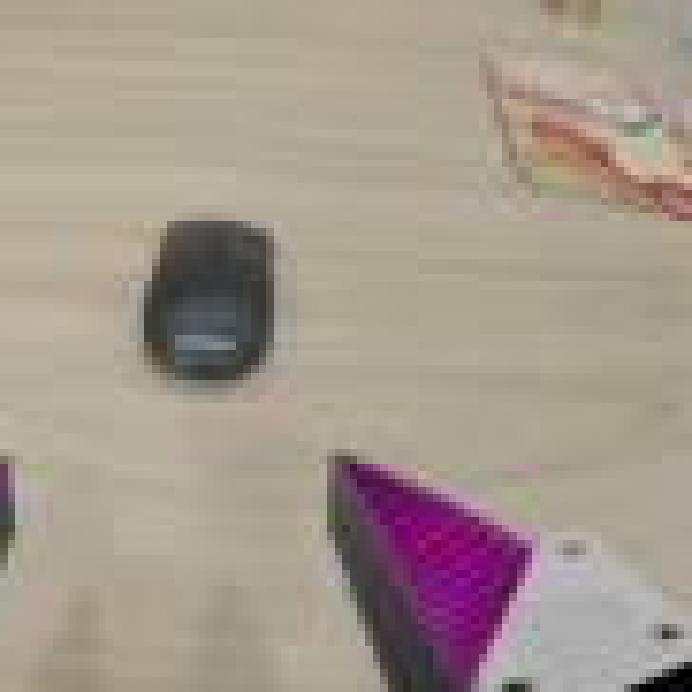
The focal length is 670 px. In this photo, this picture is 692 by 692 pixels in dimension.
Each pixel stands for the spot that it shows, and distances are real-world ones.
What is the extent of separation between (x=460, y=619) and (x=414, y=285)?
0.276 m

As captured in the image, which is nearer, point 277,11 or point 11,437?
point 11,437

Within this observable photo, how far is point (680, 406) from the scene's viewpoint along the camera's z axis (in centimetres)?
35.1

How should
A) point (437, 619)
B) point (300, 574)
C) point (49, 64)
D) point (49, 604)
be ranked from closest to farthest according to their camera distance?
point (437, 619), point (49, 604), point (300, 574), point (49, 64)

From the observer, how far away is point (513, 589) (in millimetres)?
109

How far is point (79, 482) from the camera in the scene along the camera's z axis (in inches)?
10.15

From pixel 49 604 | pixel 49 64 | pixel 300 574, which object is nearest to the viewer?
pixel 49 604

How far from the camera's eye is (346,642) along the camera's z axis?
0.243m

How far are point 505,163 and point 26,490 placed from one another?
0.377 meters

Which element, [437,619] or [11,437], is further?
[11,437]

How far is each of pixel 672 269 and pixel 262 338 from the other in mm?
302

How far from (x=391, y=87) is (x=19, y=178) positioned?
29.5cm

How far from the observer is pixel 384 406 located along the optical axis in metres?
0.316

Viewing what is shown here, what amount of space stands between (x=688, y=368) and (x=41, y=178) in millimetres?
415

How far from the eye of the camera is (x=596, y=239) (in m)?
0.428

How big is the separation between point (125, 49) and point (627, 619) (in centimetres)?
51.9

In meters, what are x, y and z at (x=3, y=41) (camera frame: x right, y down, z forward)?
(-0.277, -0.249, 0.456)

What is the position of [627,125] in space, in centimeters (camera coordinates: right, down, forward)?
(26.1, -17.7, 53.3)

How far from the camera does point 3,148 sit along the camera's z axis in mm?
374

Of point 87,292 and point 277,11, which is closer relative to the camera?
point 87,292

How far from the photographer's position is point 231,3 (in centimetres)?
55.3

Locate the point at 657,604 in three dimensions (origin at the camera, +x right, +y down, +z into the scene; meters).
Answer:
(0.055, 0.045, 0.095)

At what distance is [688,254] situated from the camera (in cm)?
44.0
